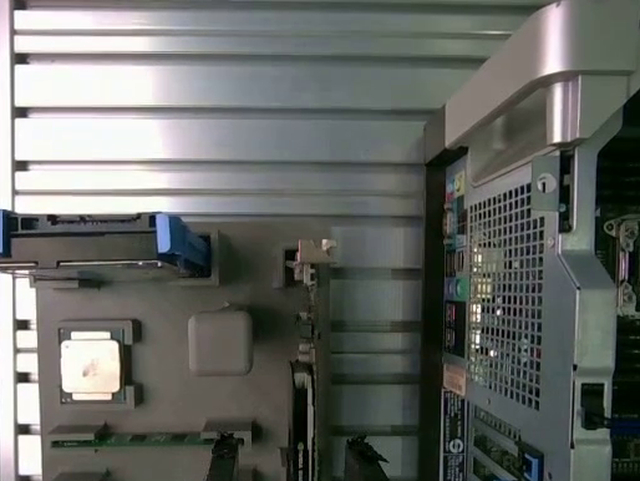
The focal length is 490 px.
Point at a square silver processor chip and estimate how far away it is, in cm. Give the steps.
Location: (90, 360)
Opposite edges: (60, 369), (121, 369)
Size in pixels = 121 - 60 = 61 px
Real size: about 4.4 cm
Distance from the camera = focal length * real size / size in pixels = 490 * 4.4 / 61 = 35.3 cm
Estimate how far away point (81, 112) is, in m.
0.366
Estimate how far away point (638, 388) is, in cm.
35.3
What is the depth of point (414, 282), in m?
0.368
